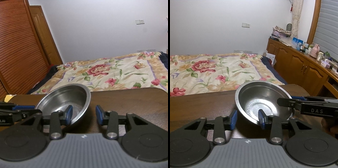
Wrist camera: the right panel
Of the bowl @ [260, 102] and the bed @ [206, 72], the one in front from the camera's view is the bowl.
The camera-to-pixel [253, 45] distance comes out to 203.1 cm.
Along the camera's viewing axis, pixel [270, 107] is 21.8 cm out.
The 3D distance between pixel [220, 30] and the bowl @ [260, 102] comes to 185.3 cm.
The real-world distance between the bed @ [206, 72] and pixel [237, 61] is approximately 40.8 cm.
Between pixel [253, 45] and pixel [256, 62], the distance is 103.0 cm.
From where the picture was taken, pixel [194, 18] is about 120.5 cm away.
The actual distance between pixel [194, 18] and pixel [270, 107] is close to 196.7 cm.
